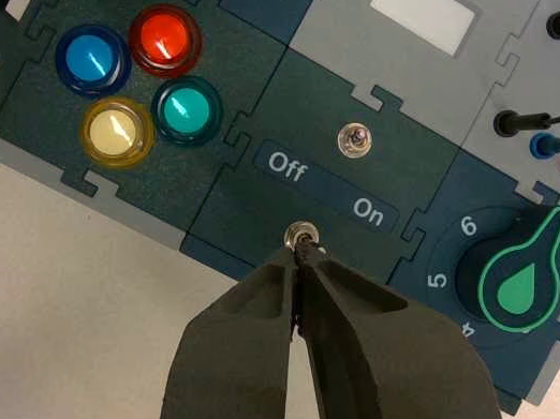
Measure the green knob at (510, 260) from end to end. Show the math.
Physical span ~ 5.2 cm
Edges: (502, 329), (515, 221)
Apparent span = sqrt((515 - 502)**2 + (329 - 221)**2) = 109 px
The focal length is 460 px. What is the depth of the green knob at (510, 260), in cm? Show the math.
Depth = focal length * physical span / apparent span = 460 * 5.2 / 109 = 21.9 cm
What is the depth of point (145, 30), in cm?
19.7
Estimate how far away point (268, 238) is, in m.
0.216
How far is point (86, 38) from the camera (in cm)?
19.5
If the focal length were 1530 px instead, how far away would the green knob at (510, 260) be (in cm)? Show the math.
Depth = focal length * physical span / apparent span = 1530 * 5.2 / 109 = 73.0 cm
